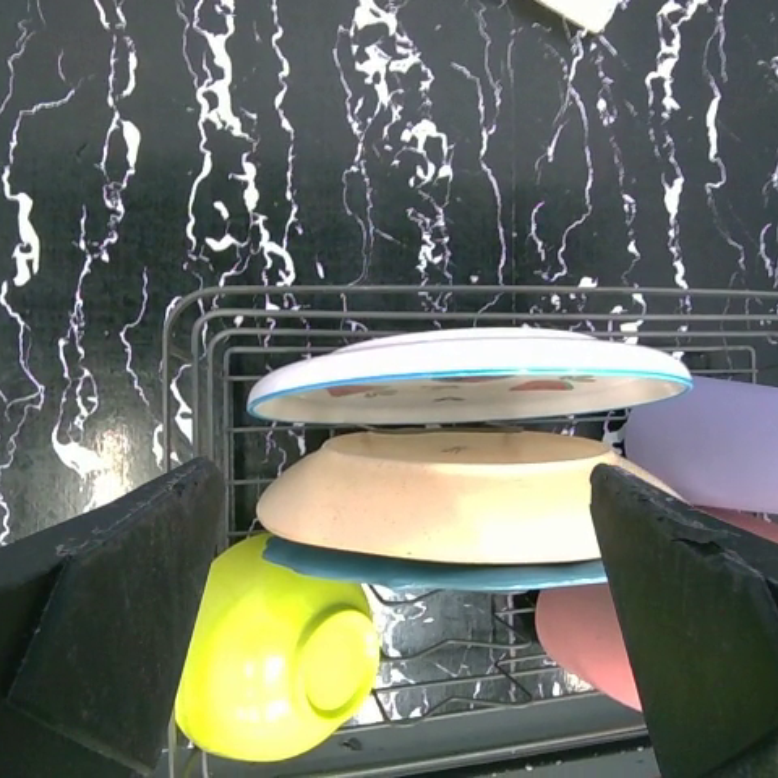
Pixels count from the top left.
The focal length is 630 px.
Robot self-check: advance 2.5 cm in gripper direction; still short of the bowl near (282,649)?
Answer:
Nope
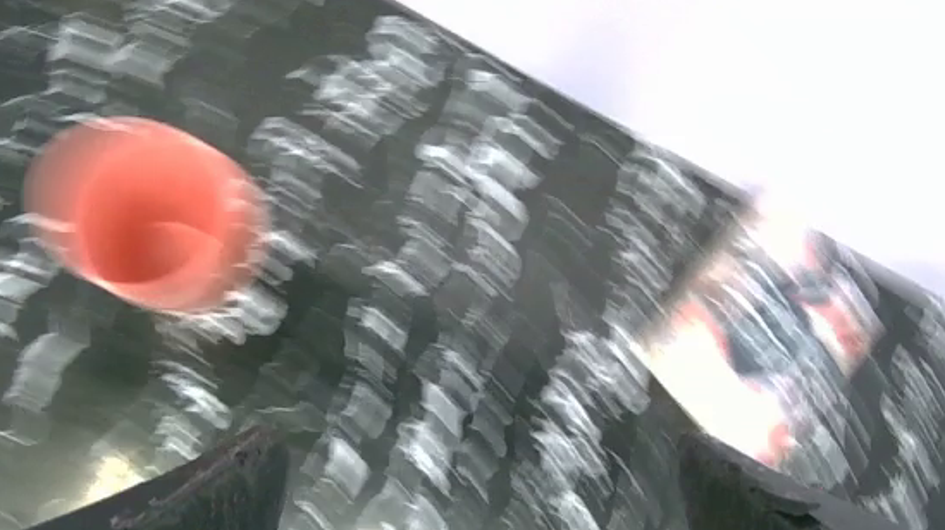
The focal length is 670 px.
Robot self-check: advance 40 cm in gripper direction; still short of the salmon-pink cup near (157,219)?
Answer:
Nope
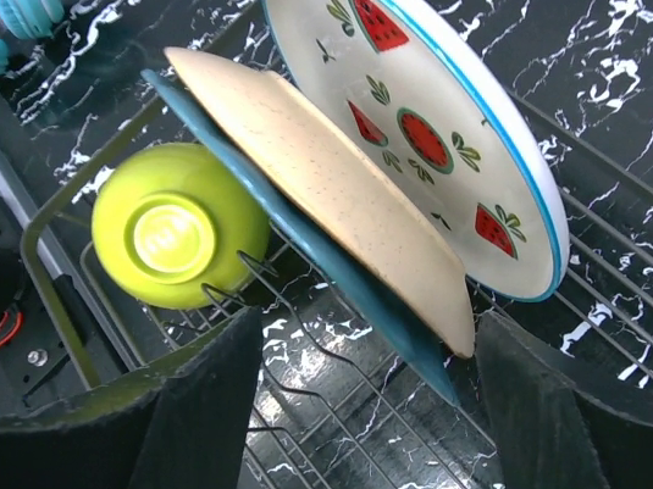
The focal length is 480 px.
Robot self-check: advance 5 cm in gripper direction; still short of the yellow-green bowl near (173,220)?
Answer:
Yep
